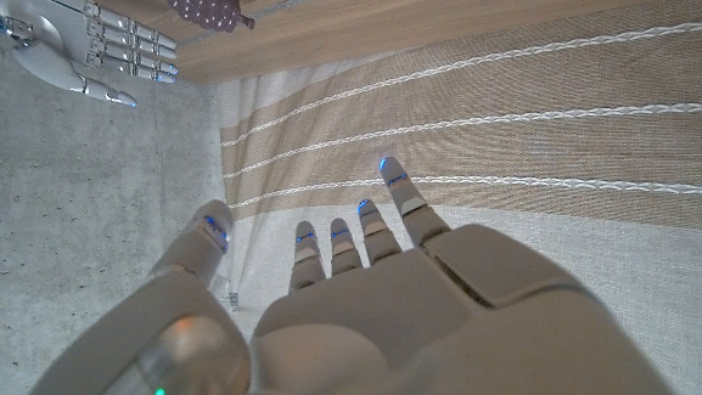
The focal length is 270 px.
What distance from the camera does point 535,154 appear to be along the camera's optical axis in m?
0.509

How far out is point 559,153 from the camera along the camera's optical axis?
49.4 cm

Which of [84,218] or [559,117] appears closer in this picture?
[559,117]

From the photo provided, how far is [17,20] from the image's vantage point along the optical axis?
0.309 m

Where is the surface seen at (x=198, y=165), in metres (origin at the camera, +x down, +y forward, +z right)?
(-0.103, 0.937, -0.540)

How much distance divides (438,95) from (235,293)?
929 mm

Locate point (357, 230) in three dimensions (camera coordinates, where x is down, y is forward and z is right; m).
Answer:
(0.079, 0.712, 0.014)

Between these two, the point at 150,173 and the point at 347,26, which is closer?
the point at 347,26

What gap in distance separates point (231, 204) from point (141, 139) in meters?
0.327

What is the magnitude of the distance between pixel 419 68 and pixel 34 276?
995 mm

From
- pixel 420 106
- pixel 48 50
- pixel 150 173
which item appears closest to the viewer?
pixel 48 50

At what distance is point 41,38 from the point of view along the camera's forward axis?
12.99 inches

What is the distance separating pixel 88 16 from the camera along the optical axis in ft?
1.160

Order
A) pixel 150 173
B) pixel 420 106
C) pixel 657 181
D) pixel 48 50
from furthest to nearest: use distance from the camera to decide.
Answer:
1. pixel 150 173
2. pixel 420 106
3. pixel 657 181
4. pixel 48 50

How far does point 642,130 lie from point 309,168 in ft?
2.175

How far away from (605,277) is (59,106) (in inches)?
46.91

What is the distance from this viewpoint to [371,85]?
663mm

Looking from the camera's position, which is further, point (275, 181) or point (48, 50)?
point (275, 181)

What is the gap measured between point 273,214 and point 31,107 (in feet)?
1.987

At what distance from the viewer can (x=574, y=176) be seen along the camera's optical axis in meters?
0.486

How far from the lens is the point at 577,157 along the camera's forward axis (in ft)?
1.588

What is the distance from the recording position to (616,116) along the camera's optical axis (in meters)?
0.463

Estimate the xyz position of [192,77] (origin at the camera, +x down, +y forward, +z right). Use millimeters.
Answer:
(-348, 835, -499)
